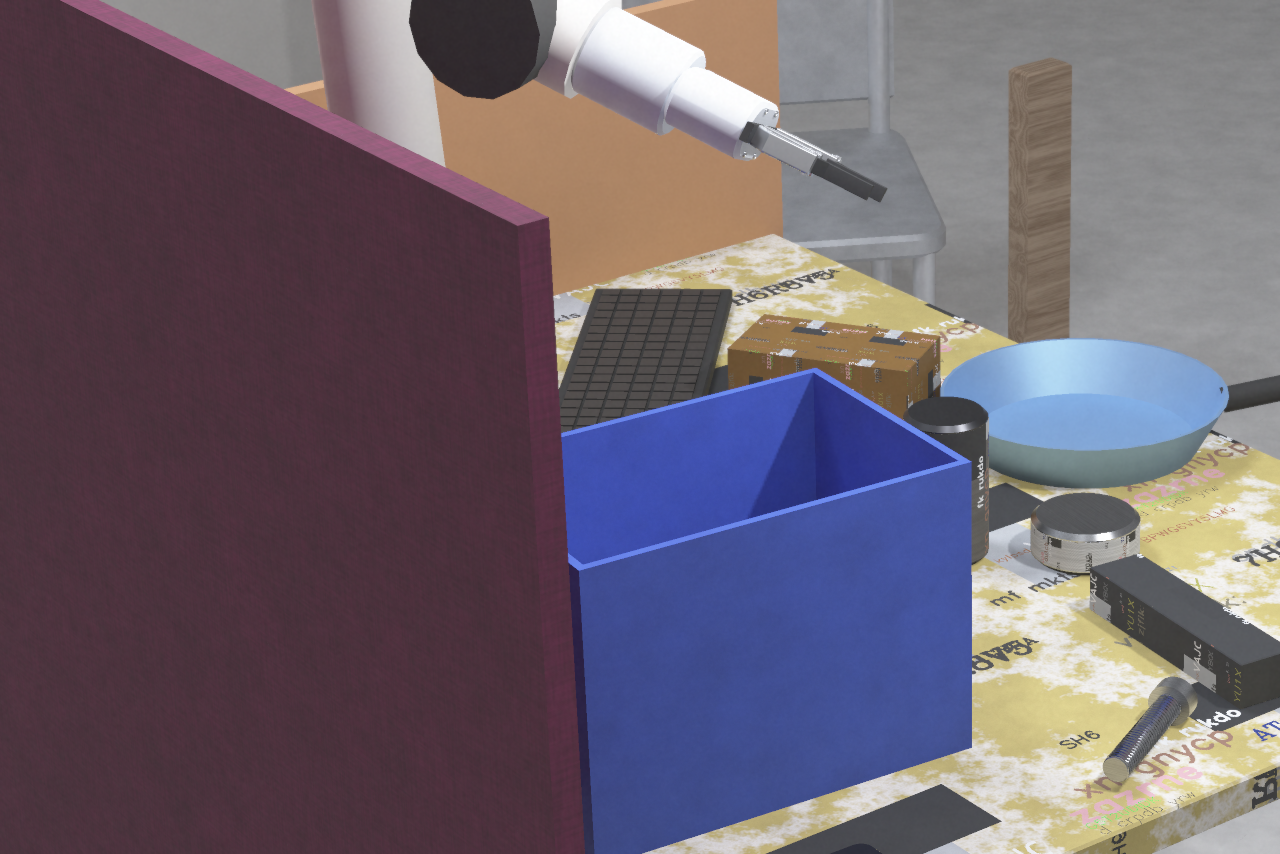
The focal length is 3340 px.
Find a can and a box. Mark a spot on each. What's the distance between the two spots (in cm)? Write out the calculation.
Can: at (1083, 532), depth ≈ 257.1 cm
Box: at (1187, 629), depth ≈ 241.3 cm
Gap in the image plane ≈ 8.5 cm
Depth gap = 257.1 - 241.3 = 15.8 cm
Total distance = sqrt(gap in the image plane^2 + depth gap^2) = sqrt(8.5^2 + 15.8^2) = 17.9 cm
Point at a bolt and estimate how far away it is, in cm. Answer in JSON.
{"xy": [1151, 726], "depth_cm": 231.0}
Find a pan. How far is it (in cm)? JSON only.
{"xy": [1097, 409], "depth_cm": 286.3}
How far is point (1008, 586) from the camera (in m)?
2.569
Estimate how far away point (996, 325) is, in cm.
493.5
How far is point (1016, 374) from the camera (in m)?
2.890
